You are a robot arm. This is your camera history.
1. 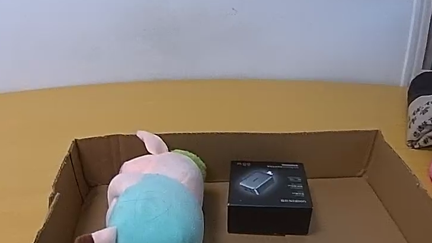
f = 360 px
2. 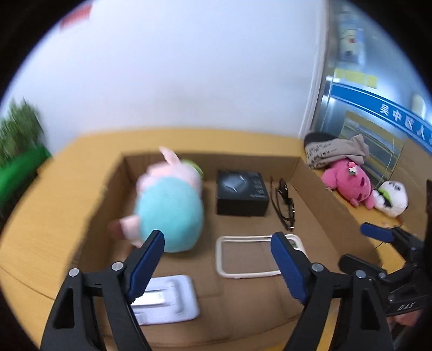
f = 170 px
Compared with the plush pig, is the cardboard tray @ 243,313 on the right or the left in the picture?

left

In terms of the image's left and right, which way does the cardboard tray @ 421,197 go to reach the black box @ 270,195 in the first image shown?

left

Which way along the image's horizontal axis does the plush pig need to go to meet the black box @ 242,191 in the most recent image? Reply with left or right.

left

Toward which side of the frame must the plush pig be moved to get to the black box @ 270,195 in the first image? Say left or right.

right

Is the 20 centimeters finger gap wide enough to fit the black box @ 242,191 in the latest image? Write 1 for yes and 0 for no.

1

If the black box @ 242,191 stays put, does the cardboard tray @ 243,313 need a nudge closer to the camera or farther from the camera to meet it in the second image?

farther

